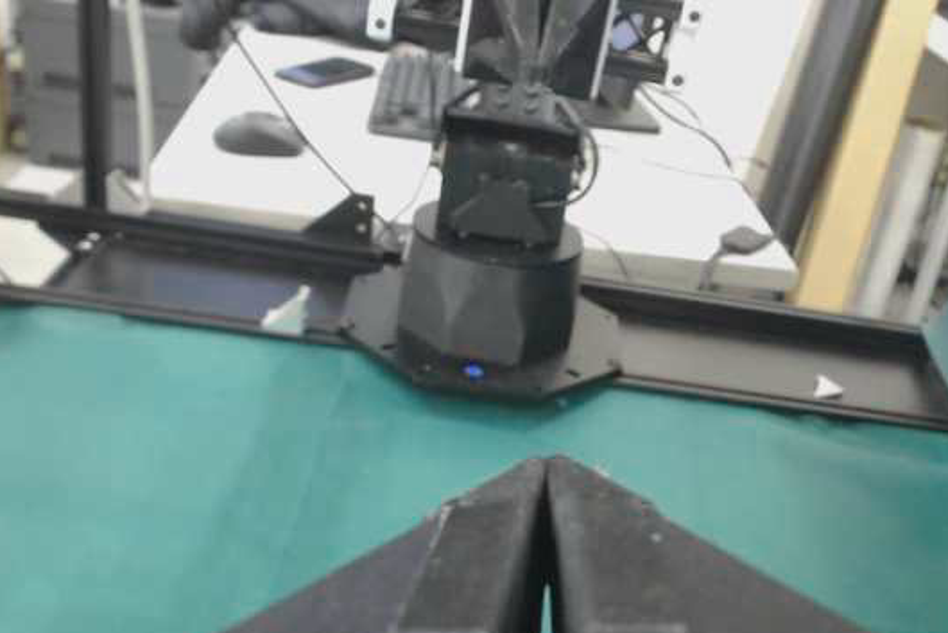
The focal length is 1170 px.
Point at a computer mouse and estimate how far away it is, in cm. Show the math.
Position in the image: (260, 131)
Edge pixels: (214, 134), (298, 134)
Size in the image = 298 - 214 = 84 px
Real size ≈ 7.9 cm
Distance = focal length · real size / size in the image = 1170 · 7.9 / 84 = 110.0 cm
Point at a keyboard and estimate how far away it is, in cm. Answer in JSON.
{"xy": [404, 90], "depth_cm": 137.9}
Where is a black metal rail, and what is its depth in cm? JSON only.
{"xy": [843, 386], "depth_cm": 86.6}
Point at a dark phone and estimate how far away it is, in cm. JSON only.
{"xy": [323, 72], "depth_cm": 140.1}
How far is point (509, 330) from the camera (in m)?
0.76
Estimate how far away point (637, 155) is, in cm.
133.8
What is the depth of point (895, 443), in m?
0.80
